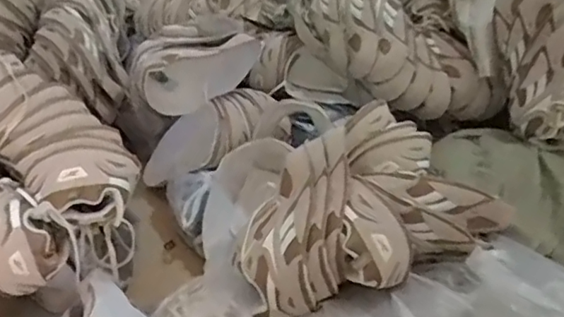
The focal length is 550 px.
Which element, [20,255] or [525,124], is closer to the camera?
[20,255]

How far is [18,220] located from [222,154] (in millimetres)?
413

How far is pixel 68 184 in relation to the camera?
739 millimetres

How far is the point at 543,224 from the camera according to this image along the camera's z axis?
0.904 metres

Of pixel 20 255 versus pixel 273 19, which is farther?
pixel 273 19

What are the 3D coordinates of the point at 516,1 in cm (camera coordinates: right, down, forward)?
(44.8, -30.0, 105.0)

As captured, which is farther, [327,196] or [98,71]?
[98,71]

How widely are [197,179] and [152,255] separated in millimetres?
165

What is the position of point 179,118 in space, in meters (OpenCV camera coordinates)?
(-0.204, -0.080, 1.100)

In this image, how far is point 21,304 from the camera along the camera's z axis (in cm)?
86.1

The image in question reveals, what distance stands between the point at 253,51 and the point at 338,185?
0.374 m

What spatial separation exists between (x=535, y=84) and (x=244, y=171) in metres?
0.559

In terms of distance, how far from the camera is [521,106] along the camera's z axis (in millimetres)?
1006

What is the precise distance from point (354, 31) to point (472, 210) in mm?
470

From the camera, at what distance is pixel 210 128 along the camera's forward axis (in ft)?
3.618

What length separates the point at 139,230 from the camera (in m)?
1.057

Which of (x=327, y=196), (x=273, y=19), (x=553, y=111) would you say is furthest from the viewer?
(x=273, y=19)

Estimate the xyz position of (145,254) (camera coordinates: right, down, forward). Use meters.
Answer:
(-0.254, 0.180, 1.026)

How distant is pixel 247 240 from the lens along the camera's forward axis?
33.54 inches

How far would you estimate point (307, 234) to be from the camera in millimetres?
784

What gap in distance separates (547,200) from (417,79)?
1.210 ft

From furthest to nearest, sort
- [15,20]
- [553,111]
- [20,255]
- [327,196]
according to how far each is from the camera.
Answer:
1. [15,20]
2. [553,111]
3. [327,196]
4. [20,255]

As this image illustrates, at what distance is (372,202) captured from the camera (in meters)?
0.789
